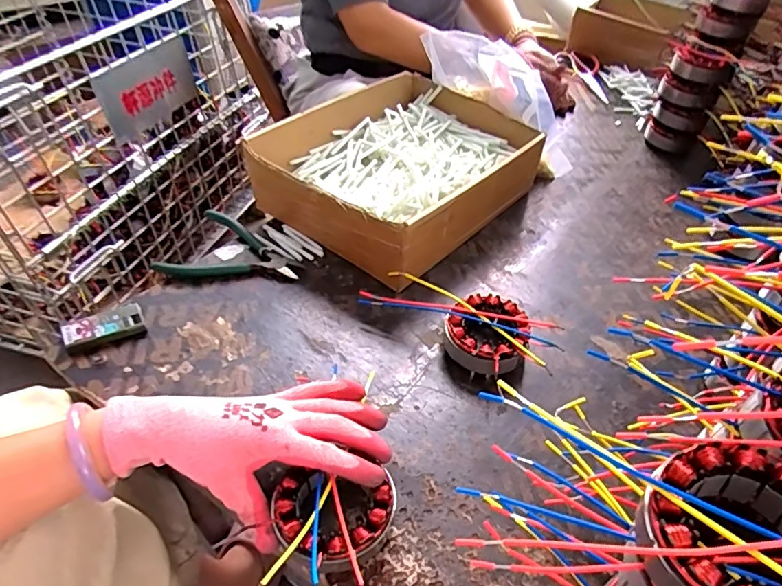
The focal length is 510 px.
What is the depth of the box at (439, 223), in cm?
65.8
